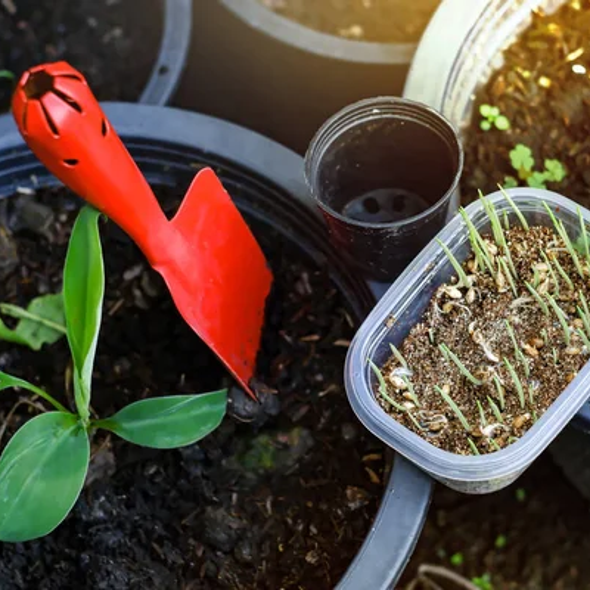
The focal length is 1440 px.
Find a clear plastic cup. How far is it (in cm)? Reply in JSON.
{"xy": [413, 310], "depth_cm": 88.3}
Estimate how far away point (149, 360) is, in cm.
96.8
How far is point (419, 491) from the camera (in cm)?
85.1
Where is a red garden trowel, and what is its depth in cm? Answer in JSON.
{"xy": [127, 198], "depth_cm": 79.1}
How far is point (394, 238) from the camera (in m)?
0.86
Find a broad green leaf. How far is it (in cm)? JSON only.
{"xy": [83, 301], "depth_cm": 83.1}
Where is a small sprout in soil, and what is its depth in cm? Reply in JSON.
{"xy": [65, 431], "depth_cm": 83.9}
